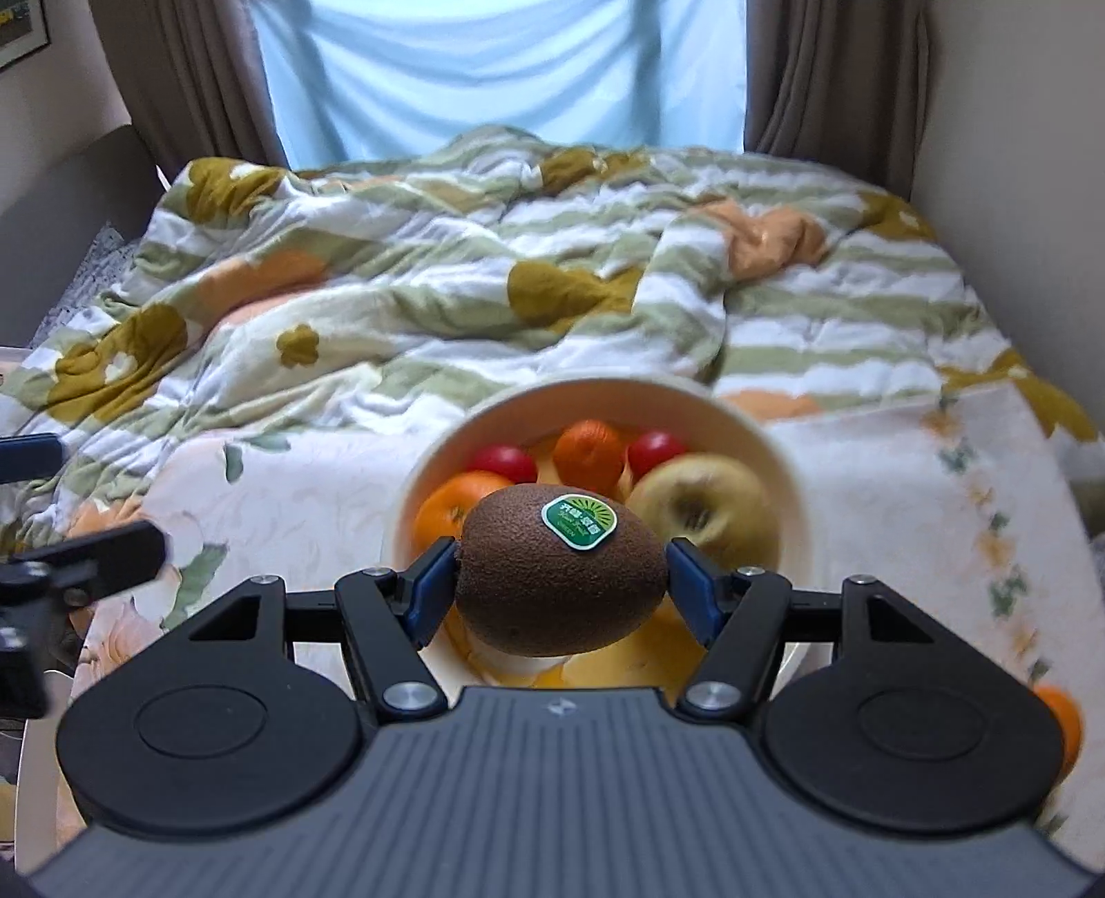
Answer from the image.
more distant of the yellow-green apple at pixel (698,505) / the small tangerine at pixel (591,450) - The small tangerine
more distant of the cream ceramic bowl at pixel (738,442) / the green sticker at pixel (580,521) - The cream ceramic bowl
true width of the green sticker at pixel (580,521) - 15 millimetres
